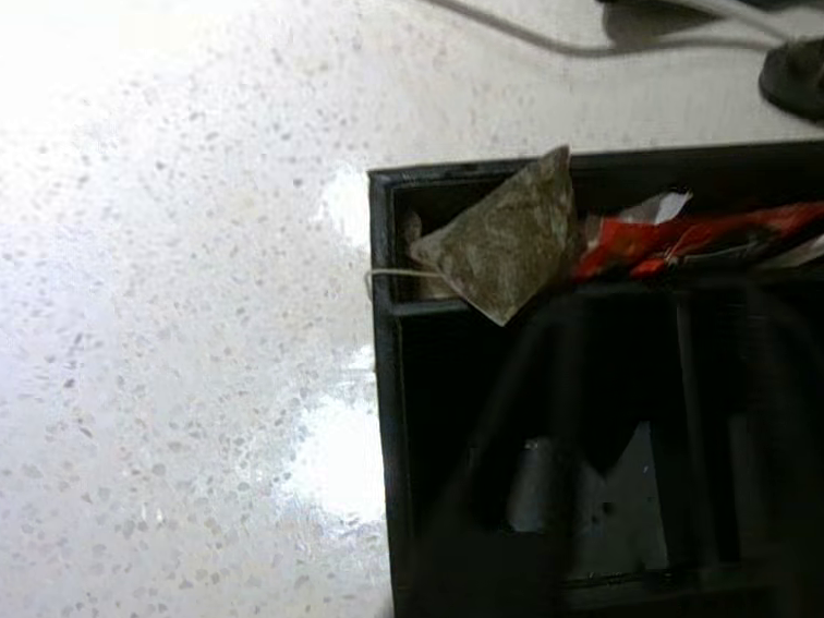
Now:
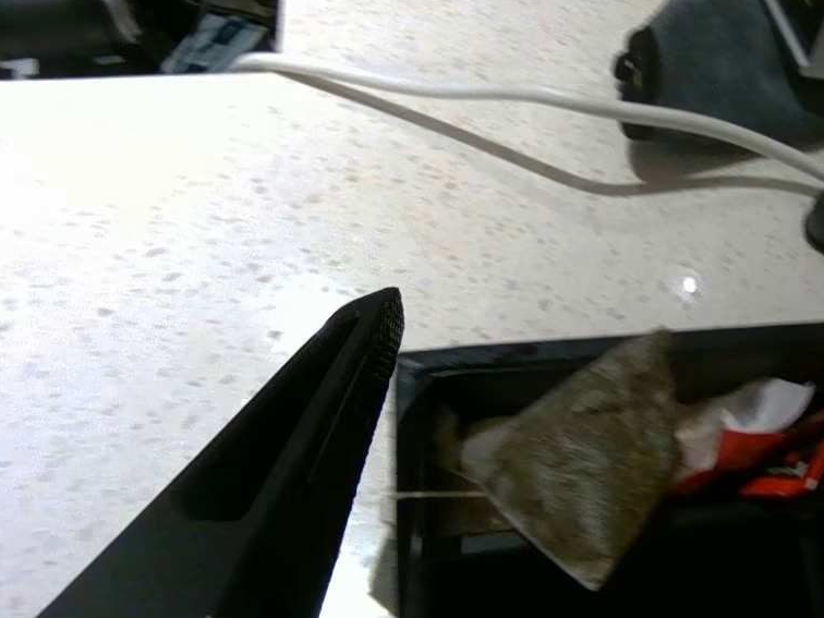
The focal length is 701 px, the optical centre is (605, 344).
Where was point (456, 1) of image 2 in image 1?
out of view
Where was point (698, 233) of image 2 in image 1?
[661, 91]
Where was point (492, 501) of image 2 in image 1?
[441, 276]
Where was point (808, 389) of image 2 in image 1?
[687, 196]
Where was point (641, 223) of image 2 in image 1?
[610, 83]
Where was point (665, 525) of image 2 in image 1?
[570, 295]
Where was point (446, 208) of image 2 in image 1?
[437, 72]
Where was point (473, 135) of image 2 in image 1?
[462, 5]
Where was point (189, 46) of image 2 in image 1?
out of view
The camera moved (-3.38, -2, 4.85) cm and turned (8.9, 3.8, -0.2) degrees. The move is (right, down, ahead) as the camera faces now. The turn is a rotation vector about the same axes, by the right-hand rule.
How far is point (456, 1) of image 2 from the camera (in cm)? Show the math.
Same point in image 1: out of view, so can't triangulate
Depth by eye ≈ 35.2 cm
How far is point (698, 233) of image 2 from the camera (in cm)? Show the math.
Same point in image 1: (661, 91)
Lens distortion: small
With the camera's turn undone = (661, 91) rotated by (-8.9, -3.8, 0.2) degrees = (614, 209)
Parallax in x = 614 − 698 = -84 px
Pixels from centre = 614 − 605 = 9 px
Depth = (focal length × move right − pixels from centre × move ahead) / parallax = (701 × (-3.38) − 9 × 4.85) / (-84) = (-2369.38 − 43.65) / (-84) = -2413.03 / (-84) = 28.7 cm
